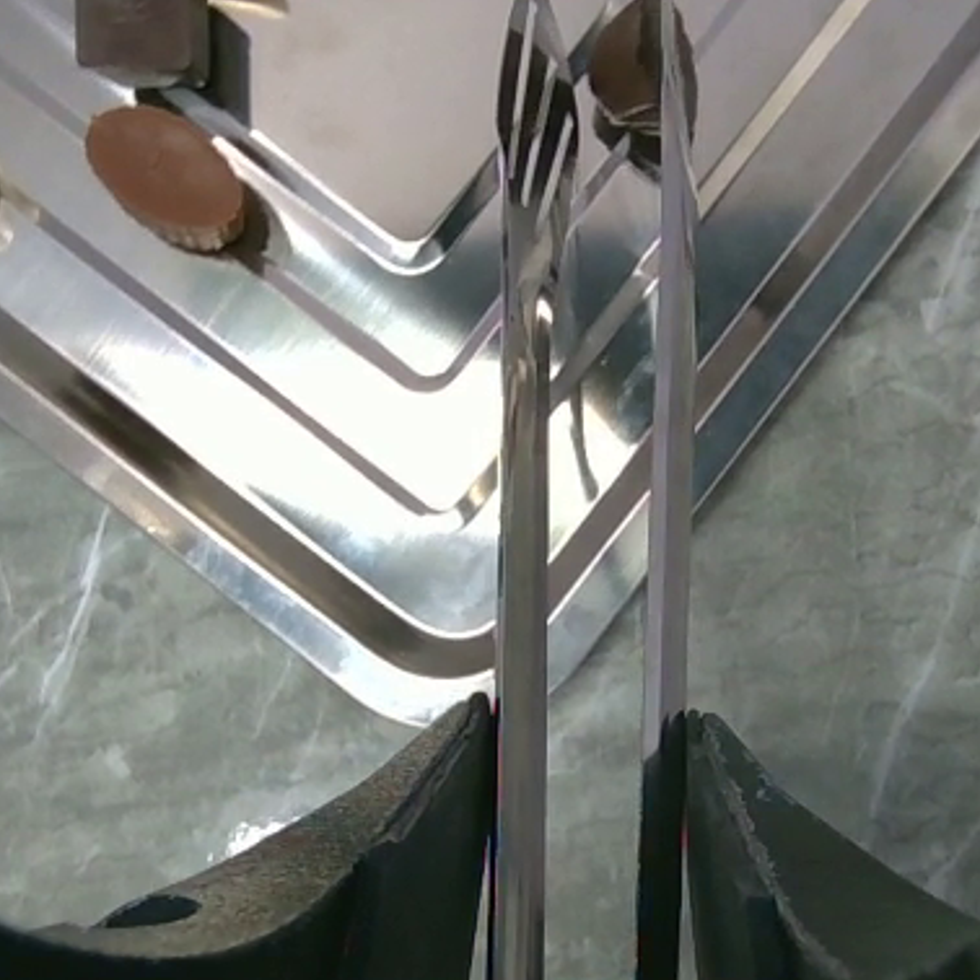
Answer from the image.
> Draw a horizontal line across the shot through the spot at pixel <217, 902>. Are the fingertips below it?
no
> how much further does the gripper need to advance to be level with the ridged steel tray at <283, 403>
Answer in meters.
0.112m
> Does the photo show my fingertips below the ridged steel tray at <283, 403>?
yes
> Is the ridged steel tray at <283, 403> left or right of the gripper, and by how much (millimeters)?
79mm left
